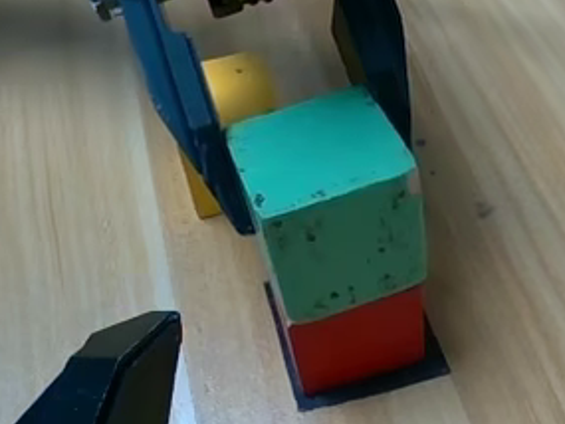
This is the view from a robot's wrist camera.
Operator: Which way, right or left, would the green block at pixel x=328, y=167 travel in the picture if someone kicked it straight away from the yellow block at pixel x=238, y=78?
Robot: right
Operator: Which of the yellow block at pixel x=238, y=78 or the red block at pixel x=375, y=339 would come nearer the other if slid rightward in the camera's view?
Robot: the yellow block
